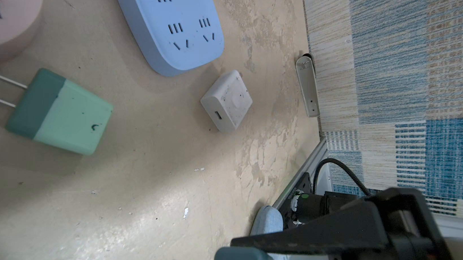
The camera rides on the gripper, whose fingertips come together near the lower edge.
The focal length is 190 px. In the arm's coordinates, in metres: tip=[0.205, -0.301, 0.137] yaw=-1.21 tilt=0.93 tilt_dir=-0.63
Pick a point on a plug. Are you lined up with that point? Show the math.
Plug: at (59, 116)
Spot straight below the gripper: (129, 201)
Error right in the picture: about -0.050 m
Error up in the picture: about 0.068 m
Picture right, in the arm's axes = (cos(yaw), sin(yaw)) = (cos(-1.21), sin(-1.21)) = (0.353, -0.936)
Picture up, in the arm's axes = (-sin(yaw), cos(yaw)) = (0.936, 0.353)
Move = error right * picture right + error up * picture up = -0.050 * (0.353, -0.936) + 0.068 * (0.936, 0.353) = (0.046, 0.071) m
Target = tip + move = (0.205, -0.301) + (0.046, 0.071) = (0.251, -0.230) m
Distance to move = sqrt(0.046^2 + 0.071^2) = 0.085 m
Lined up (within 0.02 m)? 0.085 >= 0.02, so no
